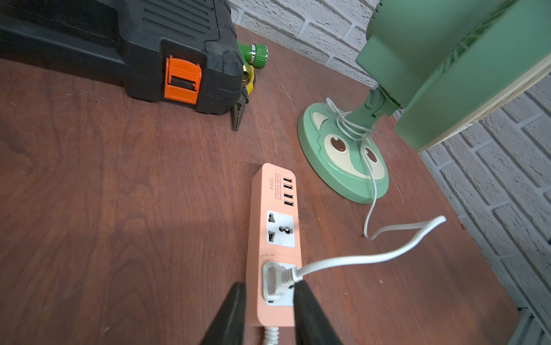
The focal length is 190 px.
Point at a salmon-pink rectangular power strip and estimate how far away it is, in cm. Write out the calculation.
Location: (274, 234)
Edge pixels: (248, 243), (300, 247)
Apparent size = √((300 − 248)² + (247 − 243)²) = 52 px
Physical size ≈ 5.3 cm
Distance from the camera = focal length × physical size / apparent size = 190 × 5.3 / 52 = 19.4 cm
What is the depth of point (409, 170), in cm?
50.6
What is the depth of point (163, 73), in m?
0.210
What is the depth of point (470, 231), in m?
0.535
